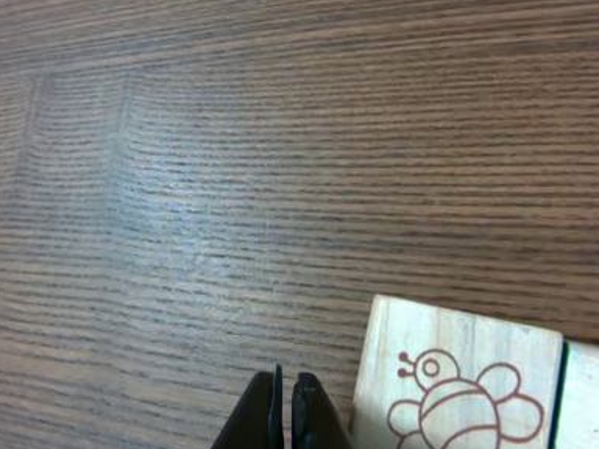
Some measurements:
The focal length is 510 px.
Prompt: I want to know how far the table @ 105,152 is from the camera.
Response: 14.9 cm.

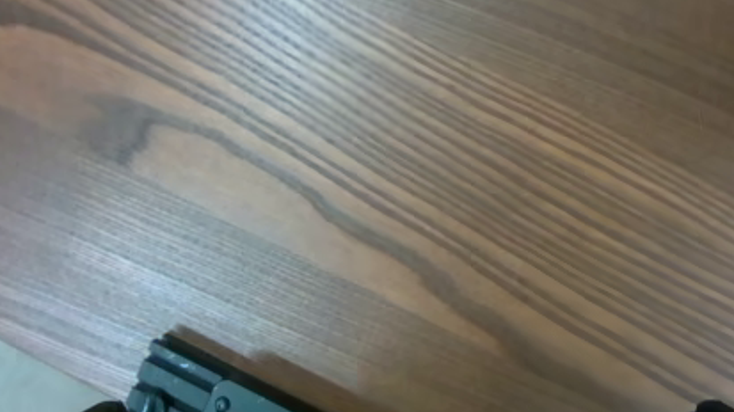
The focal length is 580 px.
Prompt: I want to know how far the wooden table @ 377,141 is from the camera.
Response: 35.2 cm.

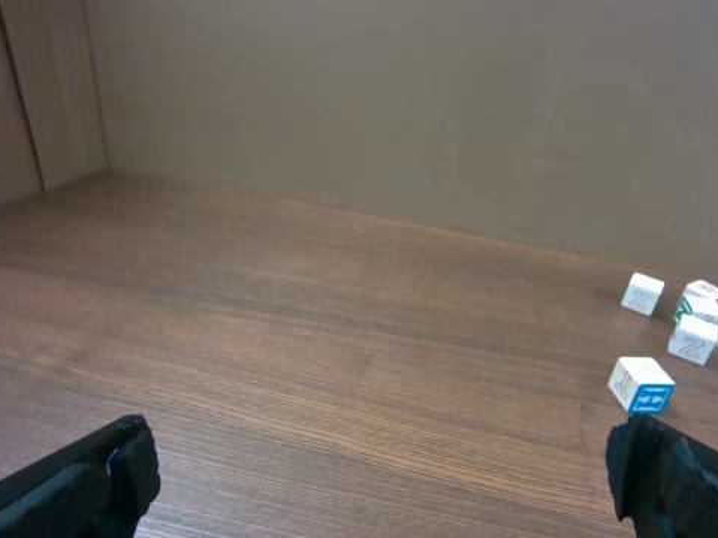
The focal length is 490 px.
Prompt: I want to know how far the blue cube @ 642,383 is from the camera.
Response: 34.1 cm.

